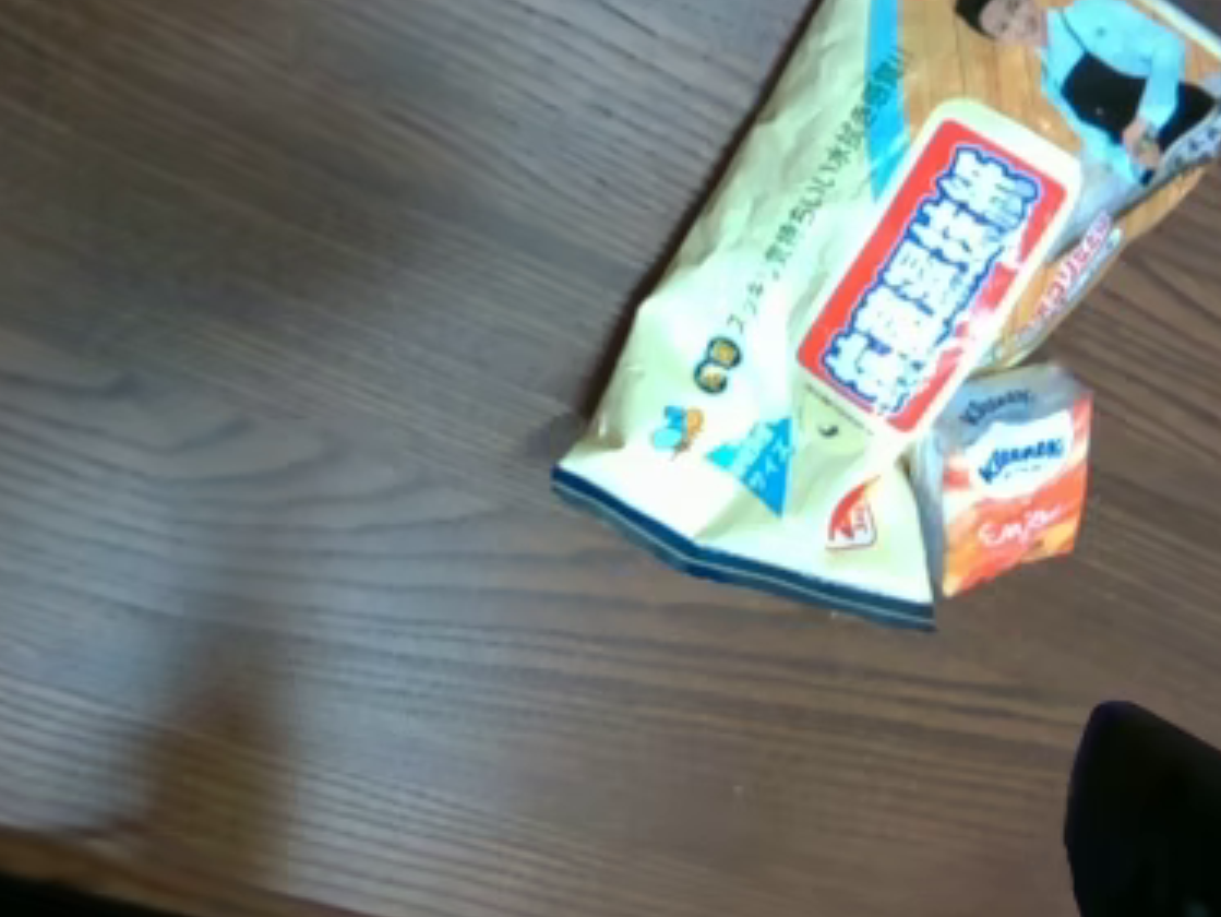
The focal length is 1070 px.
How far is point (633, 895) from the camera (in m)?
0.430
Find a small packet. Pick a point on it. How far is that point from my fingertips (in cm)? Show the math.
Where the fingertips would meet: pixel (493, 759), depth: about 9.5 cm
Small packet: pixel (1003, 450), depth: about 34.3 cm
Ahead = object depth - fingertip depth = 34.3 - 9.5 = 24.8 cm
Right of the fingertips: about 16.3 cm
Down from the fingertips: about -1.2 cm
Straight-line distance = sqrt(ahead^2 + right^2 + down^2) = sqrt(24.8^2 + 16.3^2 + (-1.2)^2) = 29.7 cm
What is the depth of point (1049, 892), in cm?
45.5
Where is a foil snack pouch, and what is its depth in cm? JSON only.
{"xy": [1003, 112], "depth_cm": 32.2}
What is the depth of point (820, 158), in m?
0.326
